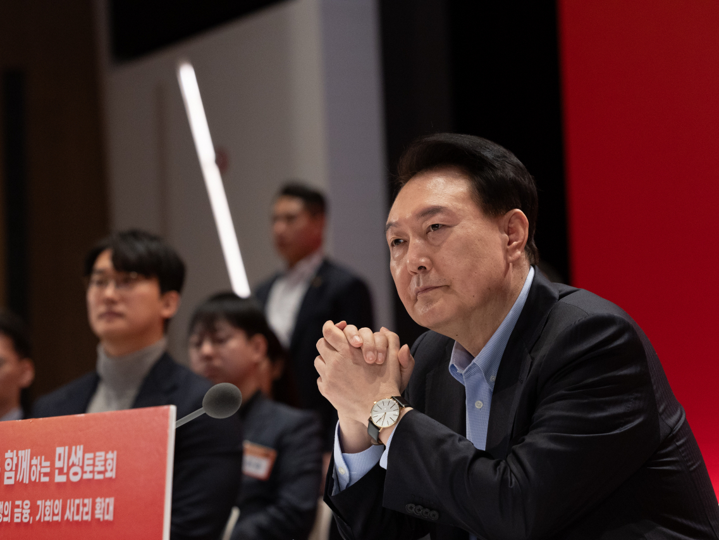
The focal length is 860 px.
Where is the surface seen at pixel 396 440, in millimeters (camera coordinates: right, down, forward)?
(61, 284, 1426)

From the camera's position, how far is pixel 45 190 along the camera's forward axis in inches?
228

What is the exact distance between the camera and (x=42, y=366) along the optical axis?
5.74m

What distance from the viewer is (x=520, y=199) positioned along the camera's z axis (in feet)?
5.22

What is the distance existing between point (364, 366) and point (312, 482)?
1418 millimetres

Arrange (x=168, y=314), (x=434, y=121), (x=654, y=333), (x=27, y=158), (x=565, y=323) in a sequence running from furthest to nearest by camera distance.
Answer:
1. (x=27, y=158)
2. (x=434, y=121)
3. (x=168, y=314)
4. (x=654, y=333)
5. (x=565, y=323)

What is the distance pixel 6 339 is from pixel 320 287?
4.72ft

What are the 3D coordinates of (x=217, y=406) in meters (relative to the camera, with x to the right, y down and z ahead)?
(-0.24, 0.23, 1.44)

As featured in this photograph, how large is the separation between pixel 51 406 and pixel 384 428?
147cm

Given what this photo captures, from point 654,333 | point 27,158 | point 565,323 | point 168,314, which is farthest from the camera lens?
point 27,158

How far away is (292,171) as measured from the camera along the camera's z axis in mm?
5000

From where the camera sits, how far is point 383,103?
4.91 meters

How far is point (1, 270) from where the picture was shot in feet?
18.3

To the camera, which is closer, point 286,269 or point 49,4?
point 286,269

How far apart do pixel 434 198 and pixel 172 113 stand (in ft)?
14.7

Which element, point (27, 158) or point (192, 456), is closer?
point (192, 456)

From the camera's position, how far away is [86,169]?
604cm

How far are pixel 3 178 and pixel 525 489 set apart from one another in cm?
508

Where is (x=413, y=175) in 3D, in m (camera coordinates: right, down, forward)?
(0.10, -0.18, 1.63)

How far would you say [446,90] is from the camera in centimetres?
441

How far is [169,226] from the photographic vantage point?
5.75m

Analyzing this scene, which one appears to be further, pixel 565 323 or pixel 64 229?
pixel 64 229

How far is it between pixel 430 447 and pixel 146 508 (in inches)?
18.3
